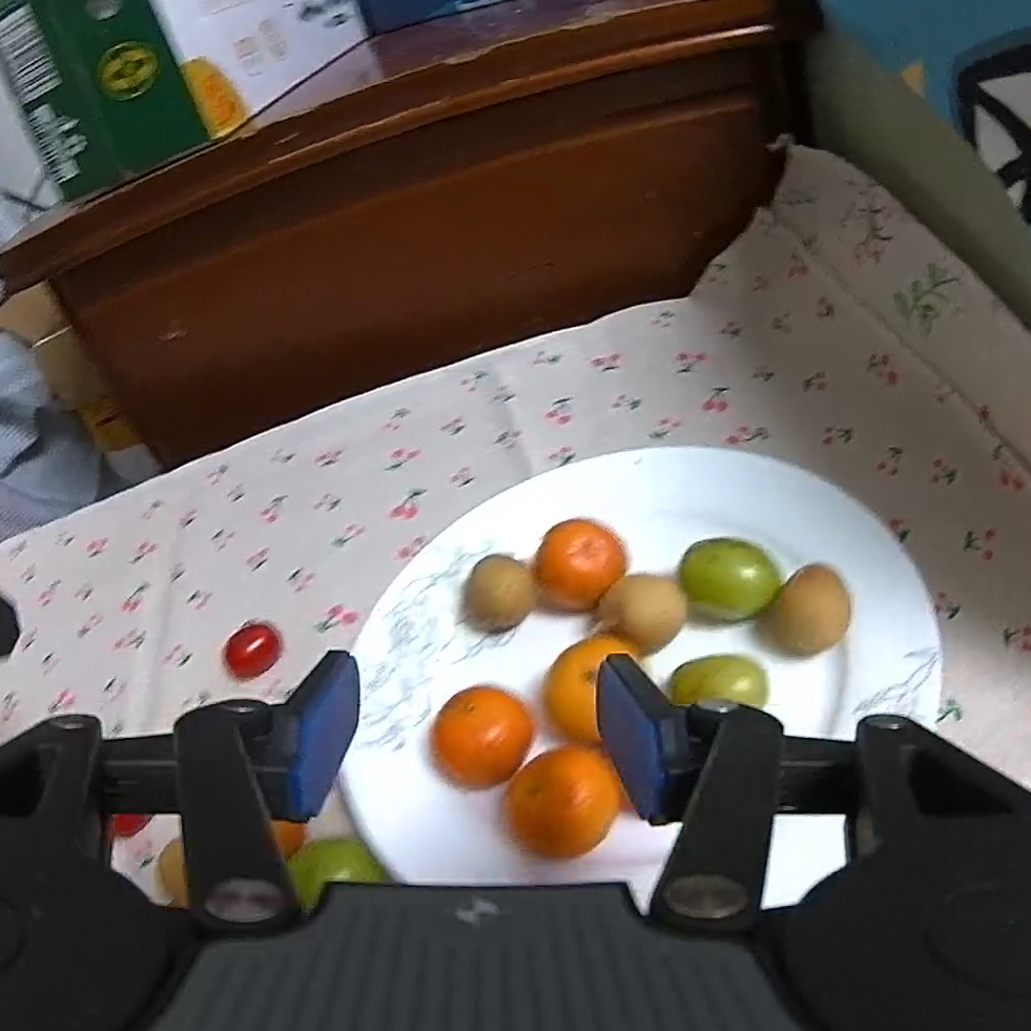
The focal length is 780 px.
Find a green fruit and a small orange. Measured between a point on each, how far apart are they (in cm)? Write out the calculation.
Green fruit: at (726, 578), depth: about 24.7 cm
Small orange: at (481, 735), depth: about 23.2 cm
Gap across the image: about 9.3 cm
Depth gap = 24.7 - 23.2 = 1.5 cm
Total distance = sqrt(gap across the image^2 + depth gap^2) = sqrt(9.3^2 + 1.5^2) = 9.4 cm
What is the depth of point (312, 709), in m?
0.103
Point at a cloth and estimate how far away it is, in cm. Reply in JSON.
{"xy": [808, 346], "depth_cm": 34.1}
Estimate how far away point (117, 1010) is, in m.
0.041
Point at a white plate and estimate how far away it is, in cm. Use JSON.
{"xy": [429, 829], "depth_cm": 22.8}
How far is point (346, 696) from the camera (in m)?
0.121
